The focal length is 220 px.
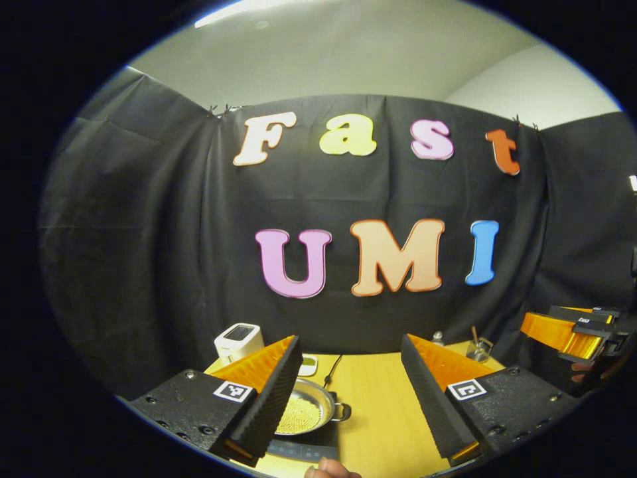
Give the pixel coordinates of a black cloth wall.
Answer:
[144,253]

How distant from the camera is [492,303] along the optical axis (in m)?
0.636

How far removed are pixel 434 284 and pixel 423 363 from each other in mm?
706

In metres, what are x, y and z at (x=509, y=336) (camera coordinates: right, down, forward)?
(0.911, 0.554, 0.611)

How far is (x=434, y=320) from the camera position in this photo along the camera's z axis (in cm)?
69.4

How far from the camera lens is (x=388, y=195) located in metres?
0.693

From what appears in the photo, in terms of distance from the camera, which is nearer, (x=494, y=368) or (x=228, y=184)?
(x=494, y=368)

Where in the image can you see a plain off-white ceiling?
(351,59)

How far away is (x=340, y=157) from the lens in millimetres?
727

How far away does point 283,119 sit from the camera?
2.559 feet

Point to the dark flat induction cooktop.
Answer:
[304,446]

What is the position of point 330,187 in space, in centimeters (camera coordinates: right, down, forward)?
(3.8, -20.8, 73.4)

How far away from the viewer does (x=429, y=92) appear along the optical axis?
1016 millimetres

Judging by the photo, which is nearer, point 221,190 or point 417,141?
point 417,141

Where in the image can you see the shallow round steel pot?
(306, 409)

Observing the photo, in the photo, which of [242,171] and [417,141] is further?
[242,171]

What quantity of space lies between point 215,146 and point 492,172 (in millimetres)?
1247

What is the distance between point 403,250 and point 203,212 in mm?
848

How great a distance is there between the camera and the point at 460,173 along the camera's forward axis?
63.9cm

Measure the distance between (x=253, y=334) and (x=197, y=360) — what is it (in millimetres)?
436

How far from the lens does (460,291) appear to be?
2.195ft
